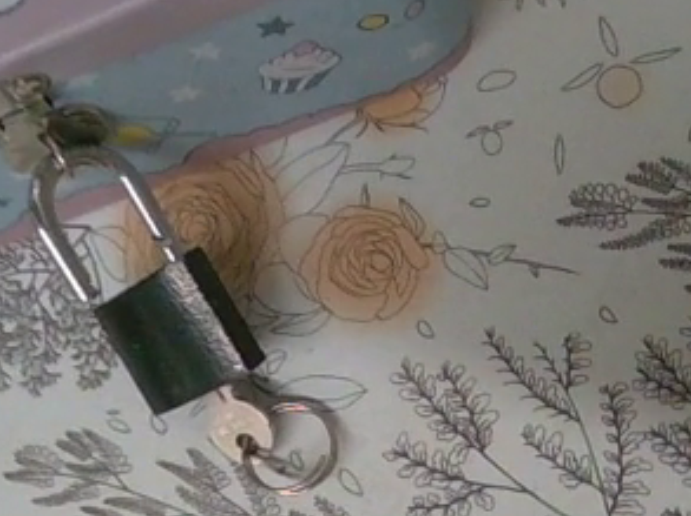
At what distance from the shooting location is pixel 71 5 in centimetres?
15.1

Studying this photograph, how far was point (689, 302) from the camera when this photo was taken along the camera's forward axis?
0.620ft

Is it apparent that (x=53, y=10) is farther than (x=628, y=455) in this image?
No

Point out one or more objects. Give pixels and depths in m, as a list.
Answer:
- padlock (166,335): 0.189 m
- tin (123,38): 0.157 m

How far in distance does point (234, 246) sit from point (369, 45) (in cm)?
5.7

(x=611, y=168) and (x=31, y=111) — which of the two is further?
(x=611, y=168)

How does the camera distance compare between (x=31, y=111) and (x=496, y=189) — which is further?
(x=496, y=189)

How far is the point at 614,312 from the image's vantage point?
192 millimetres

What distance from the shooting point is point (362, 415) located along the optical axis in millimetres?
200

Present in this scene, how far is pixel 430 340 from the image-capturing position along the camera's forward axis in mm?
200

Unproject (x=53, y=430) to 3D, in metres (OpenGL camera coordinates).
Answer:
(-0.071, -0.042, -0.218)

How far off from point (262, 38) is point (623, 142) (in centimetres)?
8.0

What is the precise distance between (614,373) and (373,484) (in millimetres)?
55

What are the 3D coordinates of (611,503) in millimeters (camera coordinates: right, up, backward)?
(54, -49, -184)

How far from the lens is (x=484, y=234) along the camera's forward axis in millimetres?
202

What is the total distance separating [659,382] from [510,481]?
0.118 ft

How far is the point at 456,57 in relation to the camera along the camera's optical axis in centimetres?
20.8

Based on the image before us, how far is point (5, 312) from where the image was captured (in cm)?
22.8
